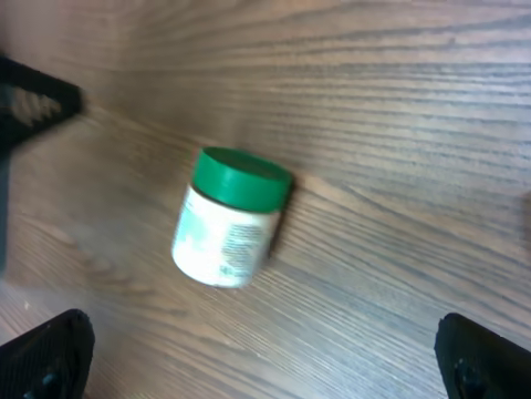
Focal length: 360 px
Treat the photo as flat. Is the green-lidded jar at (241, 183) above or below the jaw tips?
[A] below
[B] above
[B] above
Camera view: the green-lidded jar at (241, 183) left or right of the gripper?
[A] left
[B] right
[A] left
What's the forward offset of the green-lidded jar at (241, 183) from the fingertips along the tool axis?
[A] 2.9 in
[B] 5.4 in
[B] 5.4 in
